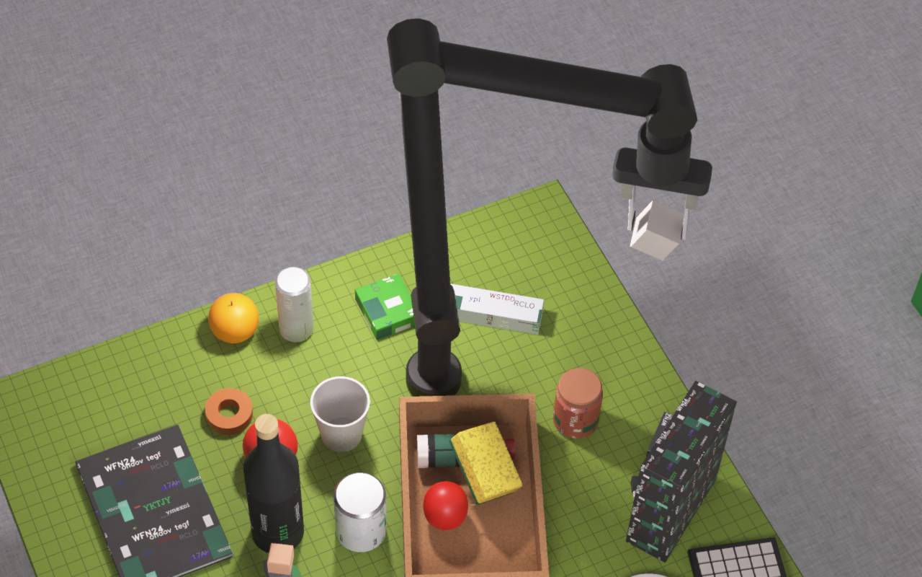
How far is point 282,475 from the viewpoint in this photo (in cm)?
269.1

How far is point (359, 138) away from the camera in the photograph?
4169 millimetres

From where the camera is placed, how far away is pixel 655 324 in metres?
3.919

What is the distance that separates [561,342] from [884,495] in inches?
37.45

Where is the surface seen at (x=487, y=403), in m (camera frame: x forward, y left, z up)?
(2.929, -0.039, -0.170)

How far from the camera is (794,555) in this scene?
363.5cm

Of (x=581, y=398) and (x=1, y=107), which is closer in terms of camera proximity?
(x=581, y=398)

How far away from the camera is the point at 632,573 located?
2.848m

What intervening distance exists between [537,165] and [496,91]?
169.7cm

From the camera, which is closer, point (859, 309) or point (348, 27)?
point (859, 309)

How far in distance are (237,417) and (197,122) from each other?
4.450 ft

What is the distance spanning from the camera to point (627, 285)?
3971 mm

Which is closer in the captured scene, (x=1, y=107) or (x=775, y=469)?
(x=775, y=469)

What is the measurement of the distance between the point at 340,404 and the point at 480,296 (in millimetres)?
289

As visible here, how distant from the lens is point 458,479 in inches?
115.18

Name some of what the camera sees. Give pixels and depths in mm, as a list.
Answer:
- can (360, 512): 2770 mm
- bottle (273, 489): 2698 mm

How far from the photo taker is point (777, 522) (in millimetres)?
3673

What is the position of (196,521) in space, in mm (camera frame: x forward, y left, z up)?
(2866, 383, -337)
